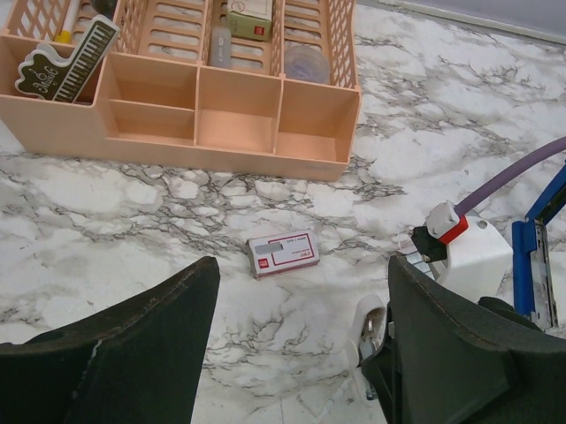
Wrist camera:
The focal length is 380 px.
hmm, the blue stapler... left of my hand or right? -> Right.
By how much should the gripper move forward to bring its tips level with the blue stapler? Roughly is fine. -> About 6 in.
